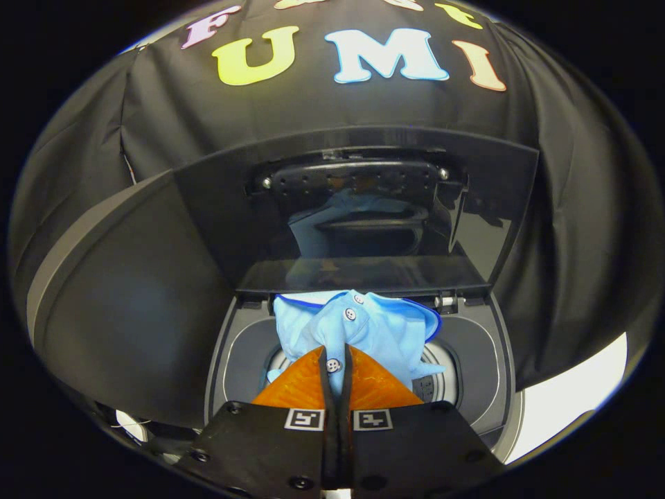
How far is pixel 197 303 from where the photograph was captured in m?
0.27

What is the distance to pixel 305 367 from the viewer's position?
0.341ft

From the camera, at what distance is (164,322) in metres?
0.20

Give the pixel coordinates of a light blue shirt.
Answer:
(370, 330)

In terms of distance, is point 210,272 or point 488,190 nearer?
point 488,190

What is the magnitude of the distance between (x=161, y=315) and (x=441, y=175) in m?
0.33

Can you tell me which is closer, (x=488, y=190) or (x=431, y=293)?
(x=488, y=190)

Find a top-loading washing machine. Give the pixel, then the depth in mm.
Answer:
[224,360], 244 mm

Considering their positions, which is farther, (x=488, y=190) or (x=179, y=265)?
(x=179, y=265)

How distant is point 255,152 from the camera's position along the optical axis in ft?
0.54

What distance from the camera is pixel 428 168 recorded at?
15.0 centimetres

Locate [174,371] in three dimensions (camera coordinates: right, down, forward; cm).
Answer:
(-20.1, 17.1, 19.0)

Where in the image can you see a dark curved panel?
[120,305]

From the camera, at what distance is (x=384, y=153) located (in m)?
0.15

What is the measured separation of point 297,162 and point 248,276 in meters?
0.18

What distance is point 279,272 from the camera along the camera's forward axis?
264mm

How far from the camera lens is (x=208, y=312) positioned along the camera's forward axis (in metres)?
0.28

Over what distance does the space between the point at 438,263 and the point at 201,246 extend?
292 mm

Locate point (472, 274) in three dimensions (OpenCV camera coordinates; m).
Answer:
(0.167, 0.033, 0.233)

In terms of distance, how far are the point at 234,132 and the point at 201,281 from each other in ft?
2.12
